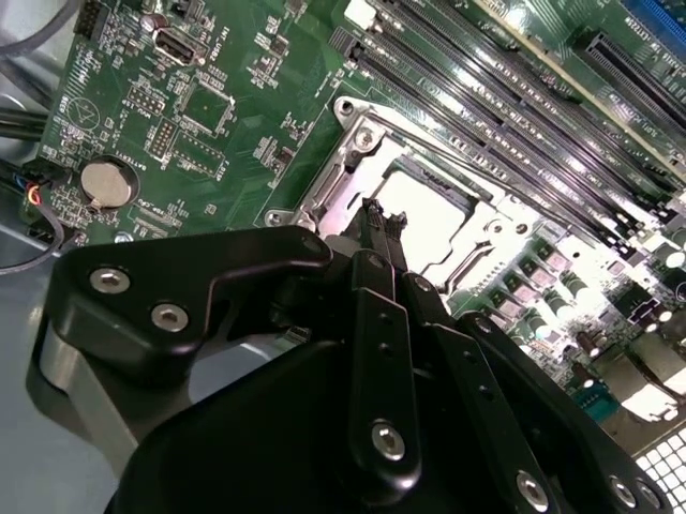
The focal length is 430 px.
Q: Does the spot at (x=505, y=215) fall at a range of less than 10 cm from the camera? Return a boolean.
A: false
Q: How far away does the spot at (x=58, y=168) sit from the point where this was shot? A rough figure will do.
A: 17 cm
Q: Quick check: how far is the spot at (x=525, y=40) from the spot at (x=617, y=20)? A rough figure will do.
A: 3 cm
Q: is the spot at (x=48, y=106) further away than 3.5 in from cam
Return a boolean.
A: true
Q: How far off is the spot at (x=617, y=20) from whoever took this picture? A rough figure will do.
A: 15 cm
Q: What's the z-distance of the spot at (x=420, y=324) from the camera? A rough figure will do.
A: 11 cm
